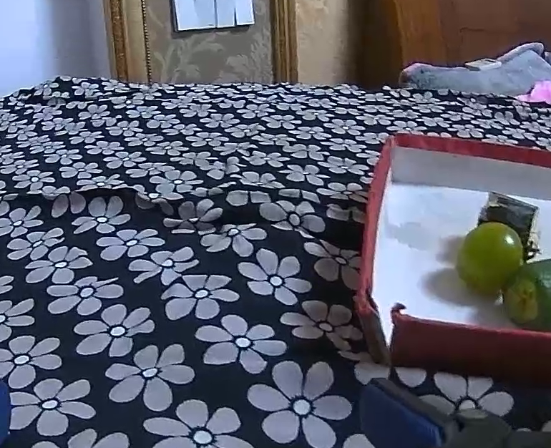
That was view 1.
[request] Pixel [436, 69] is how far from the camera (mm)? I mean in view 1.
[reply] around 1179 mm
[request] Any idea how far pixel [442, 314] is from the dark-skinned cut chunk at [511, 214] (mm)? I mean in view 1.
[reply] around 69 mm
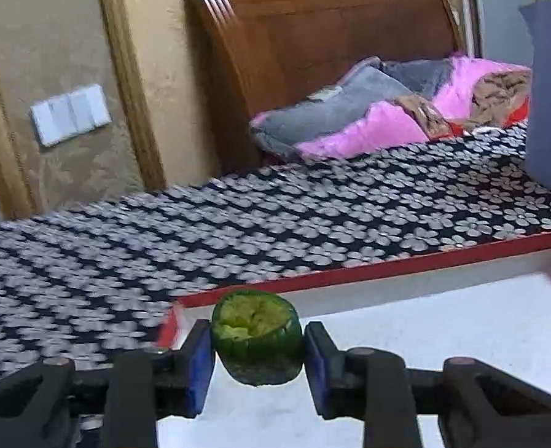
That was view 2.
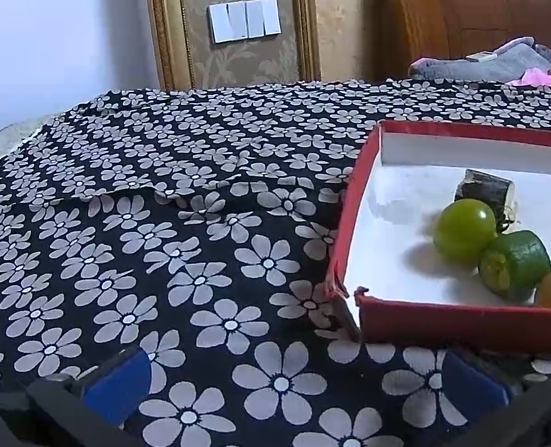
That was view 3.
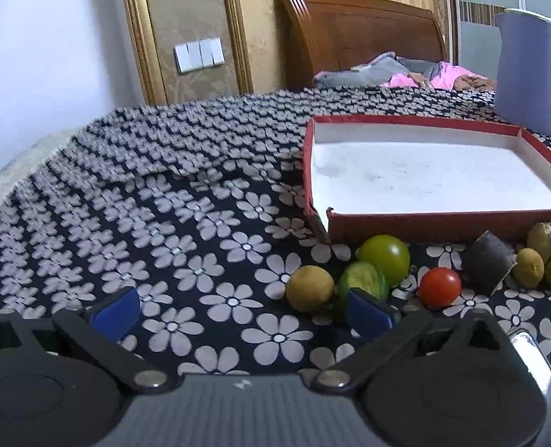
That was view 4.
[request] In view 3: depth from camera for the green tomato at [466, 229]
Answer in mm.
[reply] around 204 mm
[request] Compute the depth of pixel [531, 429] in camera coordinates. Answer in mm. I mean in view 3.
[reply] around 66 mm
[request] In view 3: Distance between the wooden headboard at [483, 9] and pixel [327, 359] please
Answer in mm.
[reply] around 1487 mm
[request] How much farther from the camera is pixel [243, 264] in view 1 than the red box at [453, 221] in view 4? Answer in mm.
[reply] 76 mm
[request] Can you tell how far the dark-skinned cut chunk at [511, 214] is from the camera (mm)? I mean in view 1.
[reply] around 258 mm
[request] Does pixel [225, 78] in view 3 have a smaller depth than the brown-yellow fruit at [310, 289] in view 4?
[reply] no
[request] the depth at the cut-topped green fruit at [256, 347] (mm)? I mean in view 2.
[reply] around 124 mm
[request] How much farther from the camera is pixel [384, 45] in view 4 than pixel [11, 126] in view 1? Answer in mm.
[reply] 905 mm
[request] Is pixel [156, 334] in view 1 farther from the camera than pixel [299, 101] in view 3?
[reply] no
